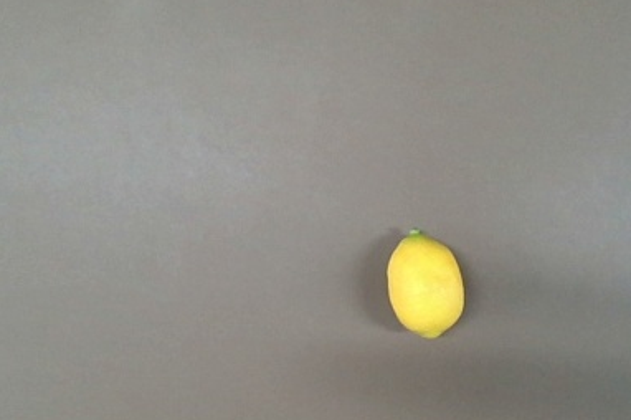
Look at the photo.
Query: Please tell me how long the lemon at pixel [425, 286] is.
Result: About 9.2 centimetres
